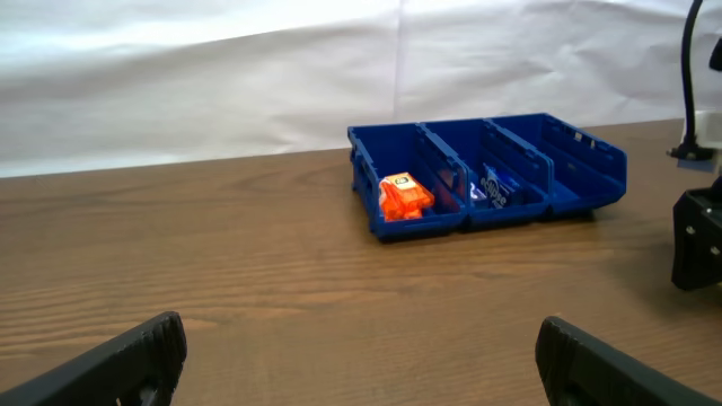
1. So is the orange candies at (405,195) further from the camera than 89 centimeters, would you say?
No.
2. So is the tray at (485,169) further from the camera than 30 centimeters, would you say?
Yes.
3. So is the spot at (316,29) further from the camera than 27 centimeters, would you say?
Yes.
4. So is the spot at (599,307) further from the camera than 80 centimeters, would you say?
No.
